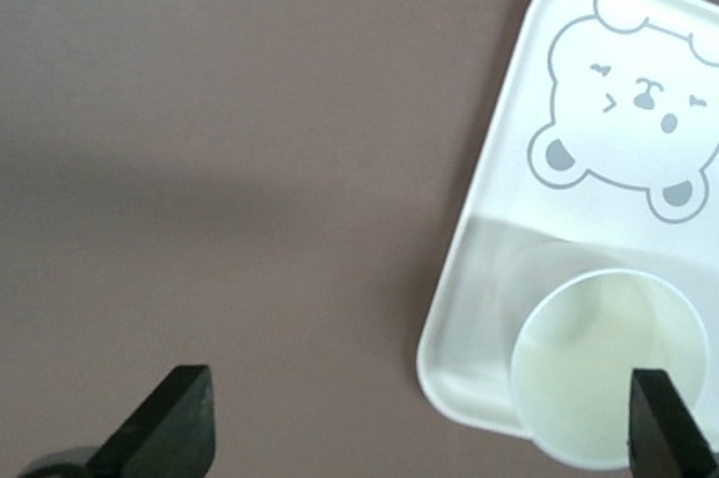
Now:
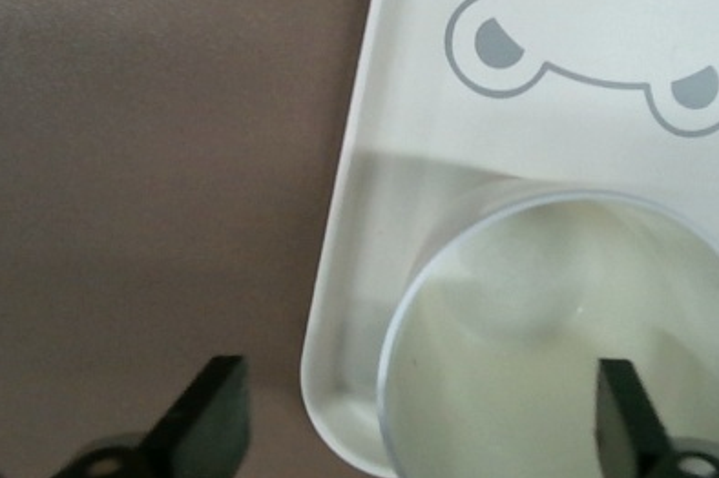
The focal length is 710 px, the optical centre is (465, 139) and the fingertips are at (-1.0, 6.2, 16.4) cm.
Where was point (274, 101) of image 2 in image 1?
[418, 177]
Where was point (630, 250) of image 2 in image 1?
[630, 291]
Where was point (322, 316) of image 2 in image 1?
[435, 317]
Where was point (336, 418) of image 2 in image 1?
[434, 381]
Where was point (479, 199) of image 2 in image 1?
[539, 253]
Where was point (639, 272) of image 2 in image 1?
[635, 305]
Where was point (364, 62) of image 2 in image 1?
[481, 163]
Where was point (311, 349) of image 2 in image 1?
[426, 337]
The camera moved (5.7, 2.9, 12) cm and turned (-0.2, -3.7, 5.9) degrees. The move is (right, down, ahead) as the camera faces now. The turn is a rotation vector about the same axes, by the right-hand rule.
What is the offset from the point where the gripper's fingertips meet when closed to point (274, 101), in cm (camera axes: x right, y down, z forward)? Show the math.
Match in image 1: (418, 177)
Lens distortion: small
Corrected for the turn = (418, 177) rotated by (0.2, 3.7, -5.9) degrees = (468, 177)
Parallax in x = 468 − 274 = 194 px
Pixels from centre = 468 − 465 = 3 px
Depth = (focal length × move right − pixels from centre × move ahead) / parallax = (710 × 5.7 − 3 × 12) / 194 = (4047 − 36) / 194 = 4011 / 194 = 20.7 cm
Right of the camera = (x − centre x) × depth / focal length = (274 − 465) × 20.7 / 710 = -5.6 cm
Down from the camera = (y − centre y) × depth / focal length = (101 − 139) × 20.7 / 710 = -1.1 cm
Offset = (right, down, depth) − fingertips = (-5.6, -1.1, 20.7) − (-1.0, 6.2, 16.4) = (-4.6, -7.3, 4.3) cm
Between the fingers? no
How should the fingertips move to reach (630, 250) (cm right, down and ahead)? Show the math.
Match in image 1: (630, 291)
Lens distortion: small
Corrected for the turn = (630, 291) rotated by (0.2, 3.7, -5.9) degrees = (694, 271)
Parallax in x = 694 − 630 = 64 px
Pixels from centre = 694 − 465 = 229 px
Depth = (focal length × move right − pixels from centre × move ahead) / parallax = (710 × 5.7 − 229 × 12) / 64 = (4047 − 2748) / 64 = 1299 / 64 = 20.3 cm
Right of the camera = (x − centre x) × depth / focal length = (630 − 465) × 20.3 / 710 = 4.7 cm
Down from the camera = (y − centre y) × depth / focal length = (250 − 139) × 20.3 / 710 = 3.2 cm
Offset = (right, down, depth) − fingertips = (4.7, 3.2, 20.3) − (-1.0, 6.2, 16.4) = (5.7, -3.0, 3.9) cm
Between the fingers? no
